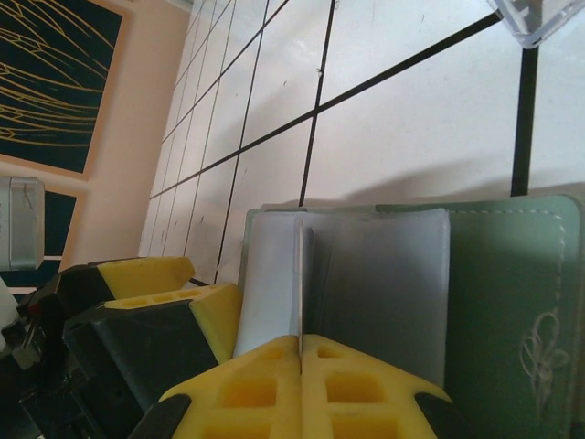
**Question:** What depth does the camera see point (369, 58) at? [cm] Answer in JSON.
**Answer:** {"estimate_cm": 15}

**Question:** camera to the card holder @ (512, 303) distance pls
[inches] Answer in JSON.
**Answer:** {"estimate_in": 3}

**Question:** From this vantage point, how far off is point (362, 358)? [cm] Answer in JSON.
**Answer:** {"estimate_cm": 8}

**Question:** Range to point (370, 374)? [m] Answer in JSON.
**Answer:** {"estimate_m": 0.07}

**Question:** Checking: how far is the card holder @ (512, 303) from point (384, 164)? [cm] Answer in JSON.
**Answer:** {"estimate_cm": 6}

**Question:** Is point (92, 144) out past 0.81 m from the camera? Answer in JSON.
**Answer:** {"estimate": false}

